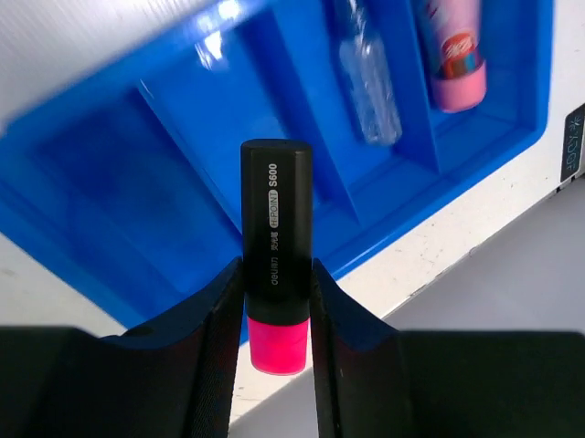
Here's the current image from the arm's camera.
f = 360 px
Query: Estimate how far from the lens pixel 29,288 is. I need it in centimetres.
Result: About 27.2 centimetres.
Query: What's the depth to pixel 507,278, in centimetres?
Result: It's about 49.9 centimetres away.
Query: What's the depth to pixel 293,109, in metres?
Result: Close to 0.257 metres.
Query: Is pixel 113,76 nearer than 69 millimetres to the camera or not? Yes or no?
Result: No
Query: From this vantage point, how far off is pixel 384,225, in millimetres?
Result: About 285 millimetres.
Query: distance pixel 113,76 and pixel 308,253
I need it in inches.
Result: Approximately 4.6 inches.
